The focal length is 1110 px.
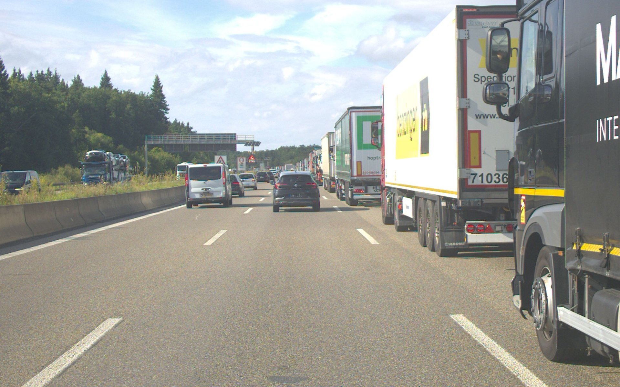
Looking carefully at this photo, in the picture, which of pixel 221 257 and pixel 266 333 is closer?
pixel 266 333

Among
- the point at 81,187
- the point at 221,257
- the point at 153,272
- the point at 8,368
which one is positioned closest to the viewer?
the point at 8,368

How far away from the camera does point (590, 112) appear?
23.7ft

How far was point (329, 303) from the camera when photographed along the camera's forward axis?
41.3ft

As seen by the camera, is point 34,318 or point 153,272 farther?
point 153,272

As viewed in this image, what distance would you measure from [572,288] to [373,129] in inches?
1418

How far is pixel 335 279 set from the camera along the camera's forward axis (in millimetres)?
15600

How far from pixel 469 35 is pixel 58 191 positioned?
1829cm

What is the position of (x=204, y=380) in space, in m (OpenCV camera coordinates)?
(-0.75, 1.38, 8.06)

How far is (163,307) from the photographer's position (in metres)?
12.5

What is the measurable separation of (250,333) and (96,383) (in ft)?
8.84

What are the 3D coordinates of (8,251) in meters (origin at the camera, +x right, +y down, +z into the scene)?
(-5.88, 1.20, 21.71)

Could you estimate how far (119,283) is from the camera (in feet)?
49.6

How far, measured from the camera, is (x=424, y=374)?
8337 mm

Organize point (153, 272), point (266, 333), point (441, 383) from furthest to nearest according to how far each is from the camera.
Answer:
1. point (153, 272)
2. point (266, 333)
3. point (441, 383)

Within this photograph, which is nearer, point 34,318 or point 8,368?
point 8,368

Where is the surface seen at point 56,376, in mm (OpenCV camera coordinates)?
(-1885, 1390, 8285)

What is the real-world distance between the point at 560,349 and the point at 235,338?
9.95 ft

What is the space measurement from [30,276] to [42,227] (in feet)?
40.1

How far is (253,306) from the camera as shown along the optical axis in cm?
1246

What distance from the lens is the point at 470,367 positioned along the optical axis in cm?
868

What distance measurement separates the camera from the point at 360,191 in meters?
45.2

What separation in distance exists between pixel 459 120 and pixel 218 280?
4.65m
